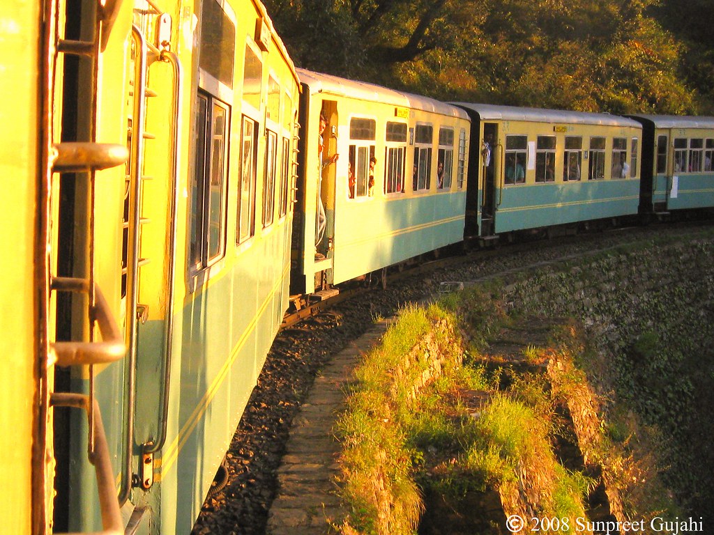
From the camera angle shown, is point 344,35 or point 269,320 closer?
point 269,320

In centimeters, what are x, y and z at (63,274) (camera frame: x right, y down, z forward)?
(-58, 1, 184)

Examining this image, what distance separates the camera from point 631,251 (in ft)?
59.4

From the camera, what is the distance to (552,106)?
31.0 meters

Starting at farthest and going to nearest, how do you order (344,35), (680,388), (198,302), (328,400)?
(344,35)
(680,388)
(328,400)
(198,302)

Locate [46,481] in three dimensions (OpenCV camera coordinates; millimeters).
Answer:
(-512, 352, 1529)

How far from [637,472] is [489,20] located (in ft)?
80.2

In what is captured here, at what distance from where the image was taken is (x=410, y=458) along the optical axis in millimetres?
6652

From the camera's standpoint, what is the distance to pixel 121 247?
6.98 feet

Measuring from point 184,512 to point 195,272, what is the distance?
0.89 meters

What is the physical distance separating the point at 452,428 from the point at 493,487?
0.94m

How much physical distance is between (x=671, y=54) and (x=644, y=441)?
27.5 metres

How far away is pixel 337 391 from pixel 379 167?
4508 mm

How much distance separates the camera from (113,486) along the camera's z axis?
164 centimetres

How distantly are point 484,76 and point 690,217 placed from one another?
30.7 ft

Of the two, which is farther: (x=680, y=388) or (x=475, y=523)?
(x=680, y=388)

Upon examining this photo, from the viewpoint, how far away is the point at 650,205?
73.3 ft

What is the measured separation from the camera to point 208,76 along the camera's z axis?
3.18 meters

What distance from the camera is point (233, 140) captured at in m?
4.03

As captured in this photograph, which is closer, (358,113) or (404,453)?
(404,453)

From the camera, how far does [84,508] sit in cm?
197

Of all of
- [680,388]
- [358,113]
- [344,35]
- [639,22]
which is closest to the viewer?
[358,113]

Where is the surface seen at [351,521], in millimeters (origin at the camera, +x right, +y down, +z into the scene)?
(-28, 1347, 4918)
